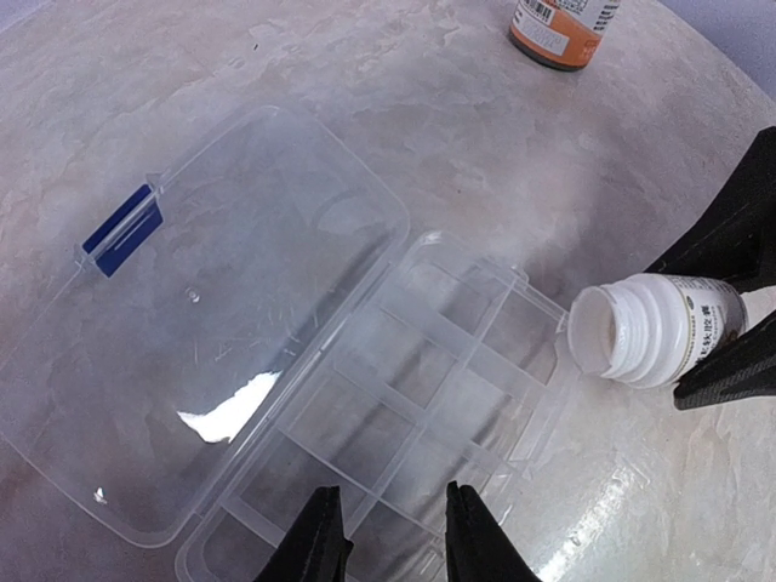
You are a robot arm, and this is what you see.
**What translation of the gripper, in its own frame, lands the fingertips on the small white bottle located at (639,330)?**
Right: 6.3 centimeters, up: 3.6 centimeters and forward: 2.0 centimeters

